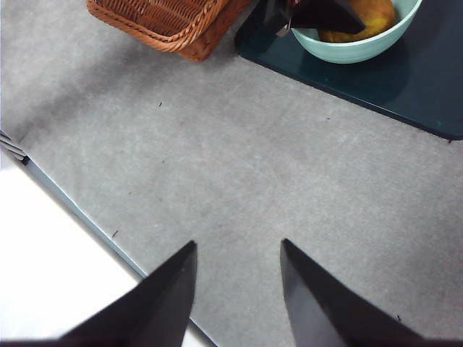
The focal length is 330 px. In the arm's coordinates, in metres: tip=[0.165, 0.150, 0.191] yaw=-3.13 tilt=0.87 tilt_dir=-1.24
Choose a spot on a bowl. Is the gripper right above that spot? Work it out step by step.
Bowl: at (362, 50)
Where the gripper would land: (310, 293)
Gap right in the image ≈ 0.070 m
Gap up in the image ≈ 0.192 m
Image right, in the arm's axes = (cos(yaw), sin(yaw)) = (cos(-3.13), sin(-3.13)) = (-1.000, -0.012)
Image up, in the arm's axes = (-sin(yaw), cos(yaw)) = (0.012, -1.000)
Move = gap right * image right + gap up * image up = 0.070 * (-1.000, -0.012) + 0.192 * (0.012, -1.000) = (-0.068, -0.193) m
Target = tip + move = (0.165, 0.150) + (-0.068, -0.193) = (0.097, -0.043) m
Distance to move = sqrt((-0.068)^2 + (-0.193)^2) = 0.205 m
Lined up (within 0.02 m)? 0.205 >= 0.02, so no
